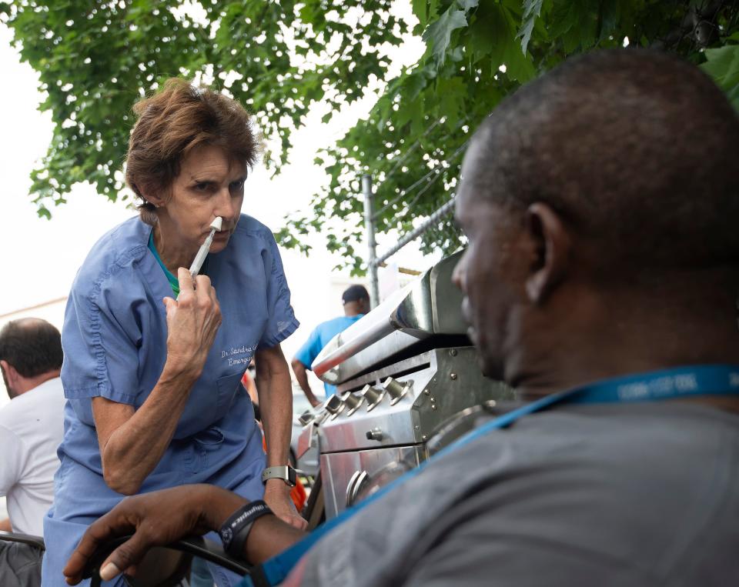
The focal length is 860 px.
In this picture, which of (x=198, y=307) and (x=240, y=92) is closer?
(x=198, y=307)

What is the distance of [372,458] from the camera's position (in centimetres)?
245

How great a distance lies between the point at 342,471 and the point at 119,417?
2.76 ft

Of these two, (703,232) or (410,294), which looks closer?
(703,232)

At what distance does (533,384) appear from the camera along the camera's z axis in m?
0.93

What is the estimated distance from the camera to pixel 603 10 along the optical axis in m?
2.53

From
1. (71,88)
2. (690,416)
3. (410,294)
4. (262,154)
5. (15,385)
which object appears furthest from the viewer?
(71,88)

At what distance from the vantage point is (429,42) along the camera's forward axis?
265 cm

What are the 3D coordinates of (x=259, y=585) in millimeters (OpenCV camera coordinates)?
(-130, 344, 1009)

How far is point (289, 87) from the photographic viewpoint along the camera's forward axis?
8.11 m

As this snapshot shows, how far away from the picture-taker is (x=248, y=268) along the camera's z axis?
259cm

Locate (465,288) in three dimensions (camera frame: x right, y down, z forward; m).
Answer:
(0.11, -0.01, 0.99)

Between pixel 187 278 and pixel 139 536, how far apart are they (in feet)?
3.46

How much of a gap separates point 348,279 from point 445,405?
74.1ft

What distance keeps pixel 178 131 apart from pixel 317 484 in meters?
1.46

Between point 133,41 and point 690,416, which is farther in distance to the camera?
point 133,41

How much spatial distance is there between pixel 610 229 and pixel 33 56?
844 centimetres

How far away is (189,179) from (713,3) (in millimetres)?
1719

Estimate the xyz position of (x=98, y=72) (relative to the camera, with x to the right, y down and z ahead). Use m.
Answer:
(-2.58, -2.11, 8.18)

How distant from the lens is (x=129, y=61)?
8.07 meters

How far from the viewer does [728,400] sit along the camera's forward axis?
0.79 meters

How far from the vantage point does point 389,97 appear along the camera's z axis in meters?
4.80

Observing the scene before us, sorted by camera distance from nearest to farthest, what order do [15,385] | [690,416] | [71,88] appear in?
1. [690,416]
2. [15,385]
3. [71,88]
